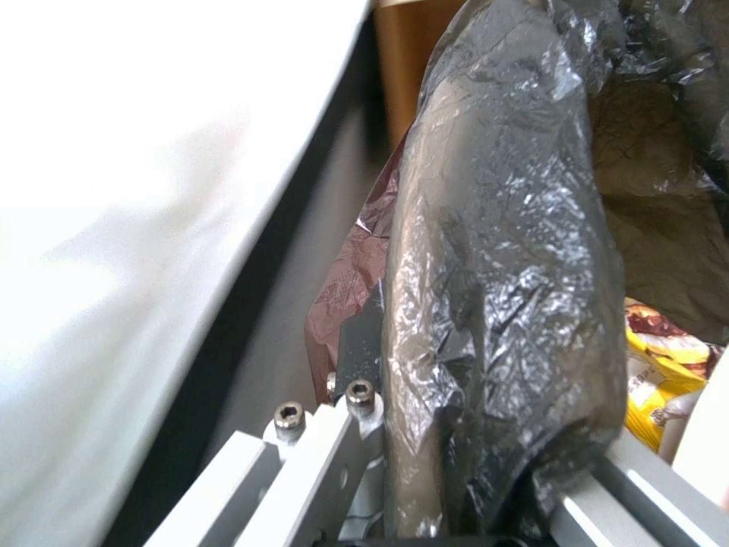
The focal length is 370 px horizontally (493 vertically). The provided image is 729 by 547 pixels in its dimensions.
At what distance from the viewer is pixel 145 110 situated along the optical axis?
162mm

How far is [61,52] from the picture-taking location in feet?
0.439

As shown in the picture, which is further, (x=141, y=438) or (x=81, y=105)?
(x=141, y=438)

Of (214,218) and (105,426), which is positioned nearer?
(105,426)

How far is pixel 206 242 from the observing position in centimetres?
19.6

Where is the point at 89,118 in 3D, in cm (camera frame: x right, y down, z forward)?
(-10.6, -4.6, 14.2)

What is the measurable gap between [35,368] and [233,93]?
13.3cm

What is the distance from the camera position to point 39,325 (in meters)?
0.129

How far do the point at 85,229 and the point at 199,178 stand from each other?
5.8 cm

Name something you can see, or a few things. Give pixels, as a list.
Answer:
- black liner (501,266)
- yellow wrapper (661,364)

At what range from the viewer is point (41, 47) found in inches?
5.07

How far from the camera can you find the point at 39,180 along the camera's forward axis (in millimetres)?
128

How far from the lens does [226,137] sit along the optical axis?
7.93 inches

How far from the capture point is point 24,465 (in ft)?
0.415

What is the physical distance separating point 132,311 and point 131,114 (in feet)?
0.209

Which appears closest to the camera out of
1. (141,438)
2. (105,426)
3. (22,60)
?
(22,60)

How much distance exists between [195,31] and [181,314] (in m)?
0.107

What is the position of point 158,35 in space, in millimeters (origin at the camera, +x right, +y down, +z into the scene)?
(-93, -83, 167)
